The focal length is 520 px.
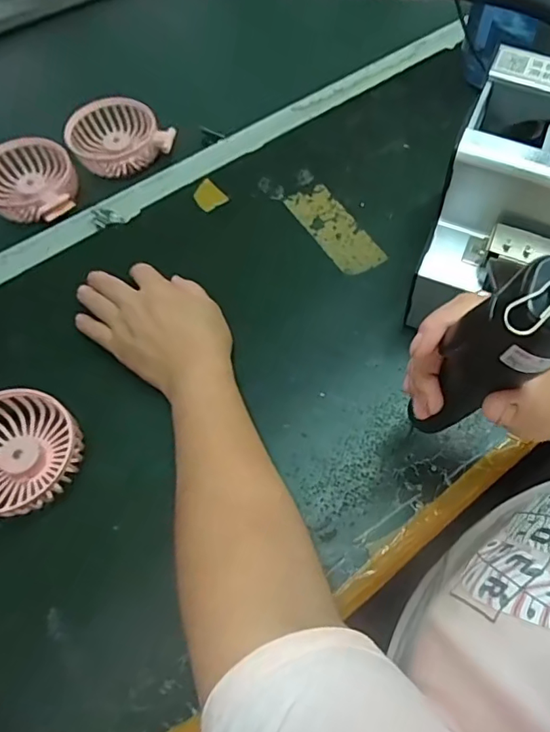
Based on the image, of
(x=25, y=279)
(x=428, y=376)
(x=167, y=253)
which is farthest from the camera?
(x=167, y=253)

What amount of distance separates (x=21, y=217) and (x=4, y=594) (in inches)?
13.65

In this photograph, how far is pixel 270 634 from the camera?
10.19 inches

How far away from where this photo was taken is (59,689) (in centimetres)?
35.6

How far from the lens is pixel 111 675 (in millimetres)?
356

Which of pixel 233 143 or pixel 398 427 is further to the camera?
pixel 233 143

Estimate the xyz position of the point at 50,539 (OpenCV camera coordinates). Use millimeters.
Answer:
(-150, 124, 399)

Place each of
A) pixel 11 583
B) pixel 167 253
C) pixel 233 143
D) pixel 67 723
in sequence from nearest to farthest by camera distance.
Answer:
1. pixel 67 723
2. pixel 11 583
3. pixel 233 143
4. pixel 167 253

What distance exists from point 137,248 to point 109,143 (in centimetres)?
11.8

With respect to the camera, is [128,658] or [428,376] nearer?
[428,376]

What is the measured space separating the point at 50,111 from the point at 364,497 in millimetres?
727

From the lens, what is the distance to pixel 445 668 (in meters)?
0.241

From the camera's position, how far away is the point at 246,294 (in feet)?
2.279

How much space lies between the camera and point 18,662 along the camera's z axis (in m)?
0.366

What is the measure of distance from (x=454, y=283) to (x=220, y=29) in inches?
25.67

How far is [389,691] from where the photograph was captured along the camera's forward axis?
22.4cm

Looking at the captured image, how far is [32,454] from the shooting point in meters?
0.419

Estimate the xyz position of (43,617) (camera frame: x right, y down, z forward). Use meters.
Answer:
(-0.147, 0.170, 0.377)

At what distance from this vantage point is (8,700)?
35.6 centimetres

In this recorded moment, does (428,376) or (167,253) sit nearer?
(428,376)

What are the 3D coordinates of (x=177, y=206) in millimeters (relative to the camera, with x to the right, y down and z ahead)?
(-102, -190, 653)

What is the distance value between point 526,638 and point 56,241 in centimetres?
49.6

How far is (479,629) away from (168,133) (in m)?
0.537
